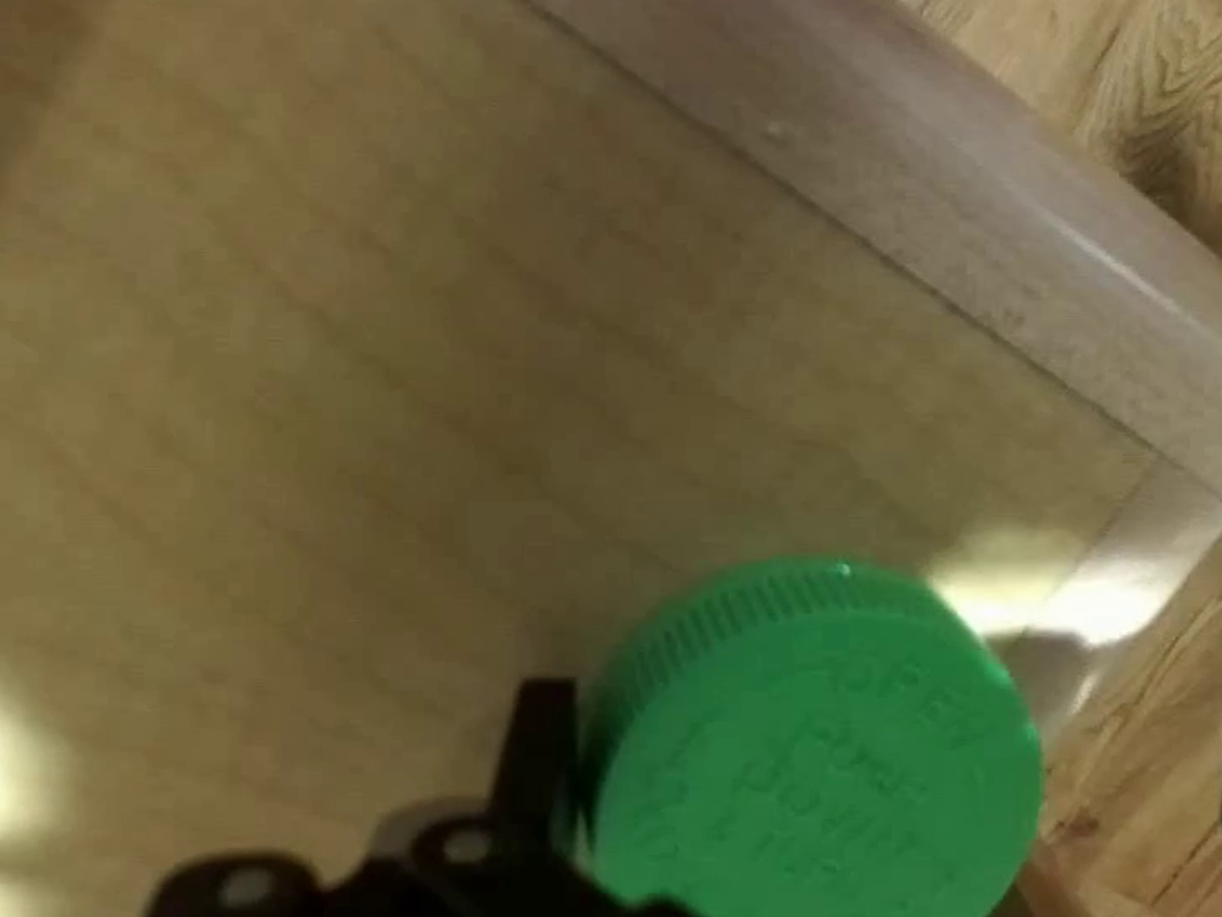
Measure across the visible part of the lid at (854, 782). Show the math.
True size ~ 5.7 cm
Edge pixels: (610, 659), (1020, 866)
Size in the image = sqrt((1020 - 610)**2 + (866 - 659)**2) = 459 px
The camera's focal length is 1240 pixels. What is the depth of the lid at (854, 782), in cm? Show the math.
Depth = focal length * true size / size in the image = 1240 * 5.7 / 459 = 15.4 cm
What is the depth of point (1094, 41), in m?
0.92
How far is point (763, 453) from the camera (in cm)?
15.5
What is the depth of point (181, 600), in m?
0.15
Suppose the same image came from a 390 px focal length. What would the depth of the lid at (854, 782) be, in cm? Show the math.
Depth = focal length * true size / size in the image = 390 * 5.7 / 459 = 4.8 cm
